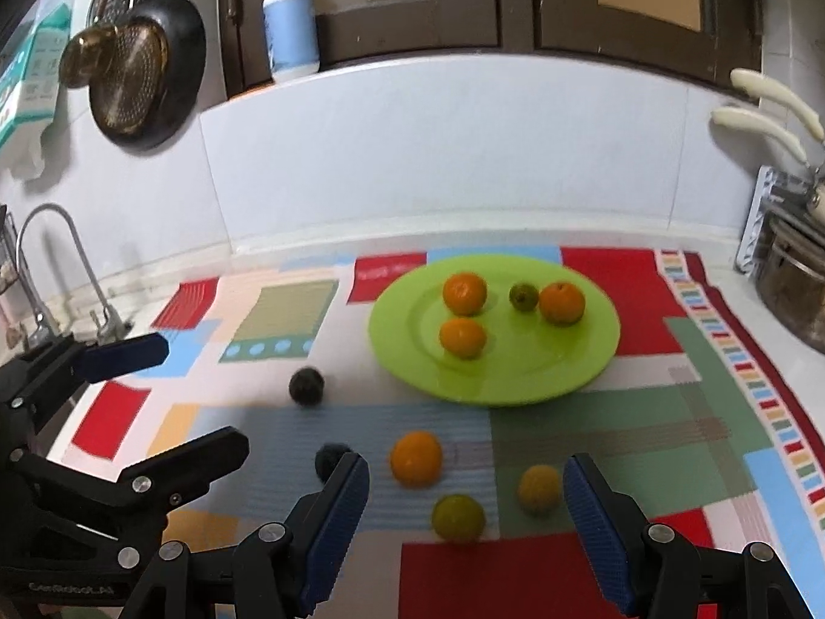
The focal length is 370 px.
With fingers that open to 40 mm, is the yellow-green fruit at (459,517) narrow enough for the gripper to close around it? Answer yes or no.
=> Yes.
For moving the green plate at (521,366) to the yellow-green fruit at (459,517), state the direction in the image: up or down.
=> Down.
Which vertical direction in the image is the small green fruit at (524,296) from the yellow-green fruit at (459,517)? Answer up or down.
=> Up.
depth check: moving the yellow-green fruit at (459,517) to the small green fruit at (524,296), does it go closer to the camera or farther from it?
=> Farther.
